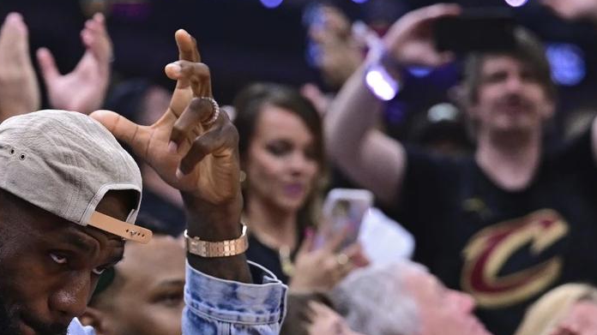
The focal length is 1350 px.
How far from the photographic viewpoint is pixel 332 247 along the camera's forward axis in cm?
349

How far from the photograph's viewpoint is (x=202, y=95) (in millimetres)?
2024

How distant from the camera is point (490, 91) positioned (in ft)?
14.6

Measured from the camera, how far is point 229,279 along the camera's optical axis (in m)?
2.07

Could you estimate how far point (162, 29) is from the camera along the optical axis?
15333 mm

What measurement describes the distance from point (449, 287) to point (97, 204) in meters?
2.59

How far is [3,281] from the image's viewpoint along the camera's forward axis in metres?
1.73

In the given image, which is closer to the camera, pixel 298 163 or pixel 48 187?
pixel 48 187

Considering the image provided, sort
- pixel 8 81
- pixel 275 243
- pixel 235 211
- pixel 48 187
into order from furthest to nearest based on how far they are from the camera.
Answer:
pixel 275 243 → pixel 8 81 → pixel 235 211 → pixel 48 187

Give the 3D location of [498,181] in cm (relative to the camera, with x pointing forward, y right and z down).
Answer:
(436, 64, 4)

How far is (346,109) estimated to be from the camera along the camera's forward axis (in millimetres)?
4271

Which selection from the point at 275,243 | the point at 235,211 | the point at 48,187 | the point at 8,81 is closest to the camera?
the point at 48,187

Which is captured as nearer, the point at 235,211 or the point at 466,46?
the point at 235,211

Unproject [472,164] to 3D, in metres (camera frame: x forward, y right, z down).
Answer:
(4.38, 0.56, -0.01)

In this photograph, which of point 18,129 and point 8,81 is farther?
point 8,81

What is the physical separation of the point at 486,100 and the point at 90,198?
2.84 meters

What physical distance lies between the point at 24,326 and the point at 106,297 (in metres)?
1.00

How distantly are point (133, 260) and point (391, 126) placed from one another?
4330mm

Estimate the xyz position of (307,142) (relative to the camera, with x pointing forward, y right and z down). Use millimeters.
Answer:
(3956, 26, -73)

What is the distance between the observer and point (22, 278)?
1735mm

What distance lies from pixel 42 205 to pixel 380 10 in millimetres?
15995

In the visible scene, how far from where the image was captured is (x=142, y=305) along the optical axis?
2.74 metres

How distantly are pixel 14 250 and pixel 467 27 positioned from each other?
2762 millimetres
